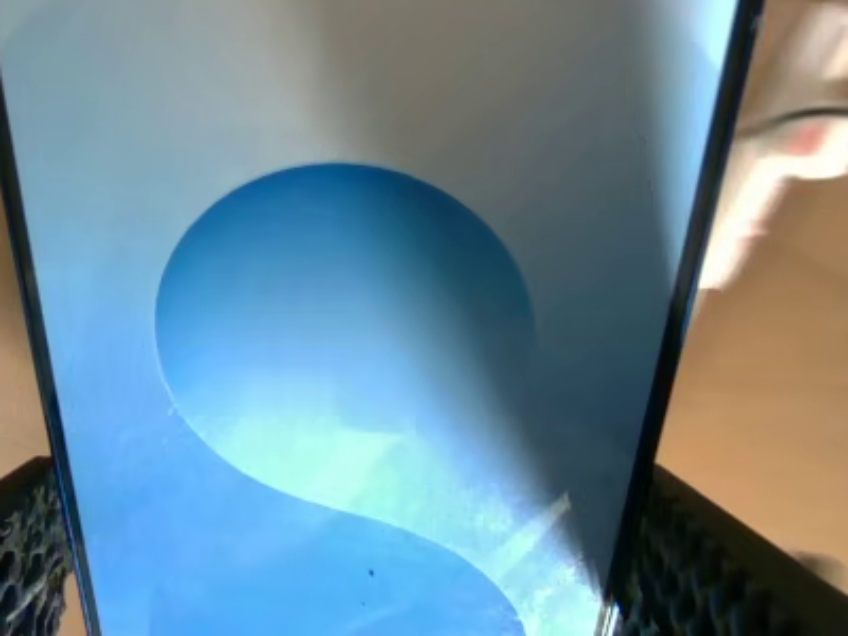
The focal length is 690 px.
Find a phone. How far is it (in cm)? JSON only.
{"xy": [363, 87], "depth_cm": 6.8}
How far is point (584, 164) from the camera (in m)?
0.070
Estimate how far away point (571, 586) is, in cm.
9.1
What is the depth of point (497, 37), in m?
0.065
